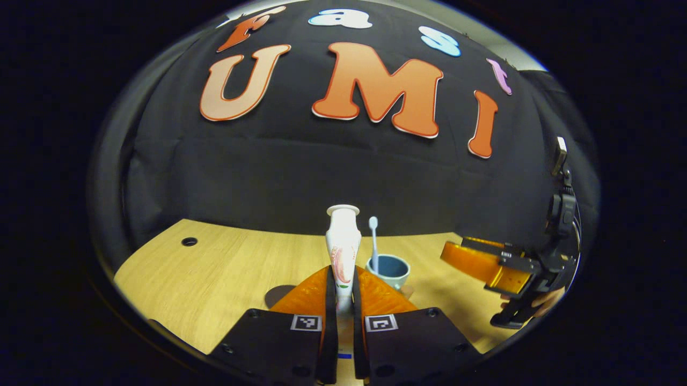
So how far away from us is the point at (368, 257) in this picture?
about 19.4 in
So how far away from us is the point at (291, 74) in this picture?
about 13.6 in
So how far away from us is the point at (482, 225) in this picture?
about 28.4 in
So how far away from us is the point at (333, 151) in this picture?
about 18.3 in
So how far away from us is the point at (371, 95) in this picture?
about 15.8 in
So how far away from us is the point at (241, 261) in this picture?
about 14.0 in
